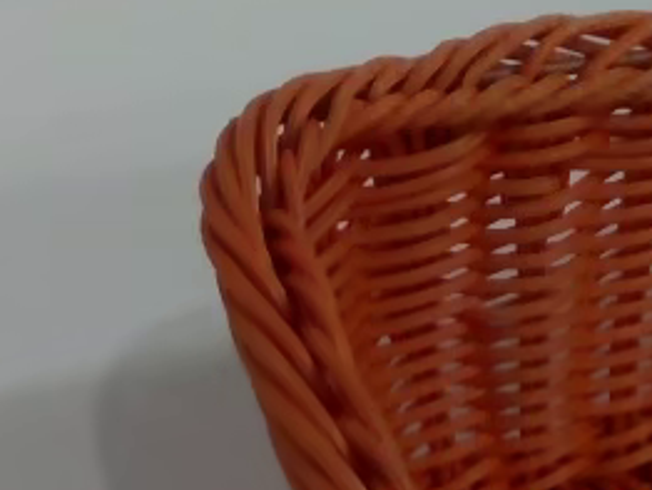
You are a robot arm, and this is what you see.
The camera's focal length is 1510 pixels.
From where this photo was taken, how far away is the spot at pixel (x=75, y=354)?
The camera is 38.8 centimetres from the spot at pixel (x=75, y=354).

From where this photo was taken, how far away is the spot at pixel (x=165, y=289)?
The camera is 40.7 centimetres from the spot at pixel (x=165, y=289).

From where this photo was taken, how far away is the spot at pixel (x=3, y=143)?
The camera is 43.9 centimetres from the spot at pixel (x=3, y=143).

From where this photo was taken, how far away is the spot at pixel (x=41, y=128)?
The camera is 44.4 centimetres from the spot at pixel (x=41, y=128).

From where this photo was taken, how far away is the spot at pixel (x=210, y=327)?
The camera is 40.5 centimetres from the spot at pixel (x=210, y=327).

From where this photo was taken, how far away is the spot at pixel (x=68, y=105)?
The camera is 45.2 centimetres from the spot at pixel (x=68, y=105).

